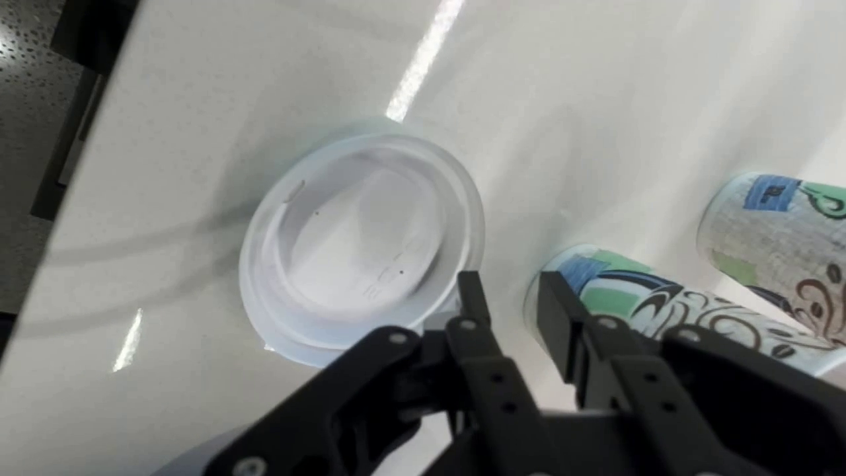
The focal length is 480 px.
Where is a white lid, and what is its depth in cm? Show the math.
Position in the image: (363, 238)
Endpoints: (239, 291), (476, 189)
Span in the image = sqrt((476 - 239)**2 + (291 - 189)**2) = 258 px
Real span ~ 10.2 cm
Distance from the camera = focal length * real span / span in the image = 480 * 10.2 / 258 = 19.0 cm
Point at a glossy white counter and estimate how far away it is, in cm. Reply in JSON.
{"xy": [581, 79], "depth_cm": 20.4}
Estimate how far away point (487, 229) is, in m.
0.217
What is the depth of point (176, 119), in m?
0.147
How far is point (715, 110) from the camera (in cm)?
24.8
